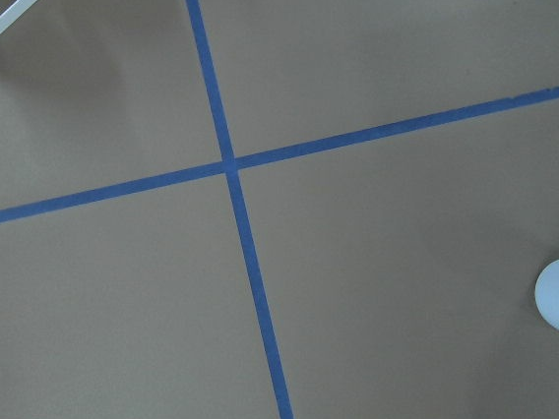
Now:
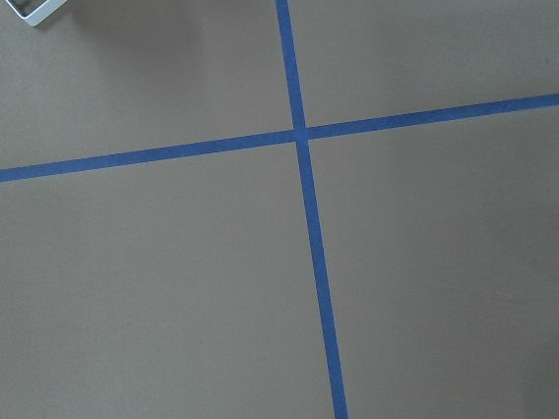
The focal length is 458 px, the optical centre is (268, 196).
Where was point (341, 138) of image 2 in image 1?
[271, 165]
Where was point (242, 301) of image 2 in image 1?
[184, 339]
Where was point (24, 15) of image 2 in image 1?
out of view
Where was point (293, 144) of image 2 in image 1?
[223, 175]
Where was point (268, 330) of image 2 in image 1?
[212, 367]
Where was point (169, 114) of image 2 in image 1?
[95, 156]
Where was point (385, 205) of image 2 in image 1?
[319, 229]
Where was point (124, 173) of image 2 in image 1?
[54, 220]
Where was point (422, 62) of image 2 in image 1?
[345, 83]
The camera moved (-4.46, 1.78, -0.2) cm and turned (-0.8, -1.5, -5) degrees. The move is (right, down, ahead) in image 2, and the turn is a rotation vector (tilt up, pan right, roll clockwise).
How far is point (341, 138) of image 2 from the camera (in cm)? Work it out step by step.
In image 1: (271, 165)
Lens distortion: small
Without the rotation = (271, 165) rotated by (0.8, 1.5, 5) degrees = (286, 159)
Shift in x = 286 - 341 = -55 px
Pixels from centre = 286 - 268 = 18 px
Depth = (focal length * move right - pixels from centre * move ahead) / shift = (458 * (-4.46) - 18 * (-0.2)) / (-55) = (-2042.68 - (-3.6)) / (-55) = -2039.08 / (-55) = 37.1 cm
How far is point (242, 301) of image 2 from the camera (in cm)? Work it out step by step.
In image 1: (184, 339)
Lens distortion: small
Without the rotation = (184, 339) rotated by (0.8, 1.5, 5) degrees = (185, 324)
Shift in x = 185 - 242 = -57 px
Pixels from centre = 185 - 268 = -83 px
Depth = (focal length * move right - pixels from centre * move ahead) / shift = (458 * (-4.46) - (-83) * (-0.2)) / (-57) = (-2042.68 - 16.6) / (-57) = -2059.28 / (-57) = 36.1 cm
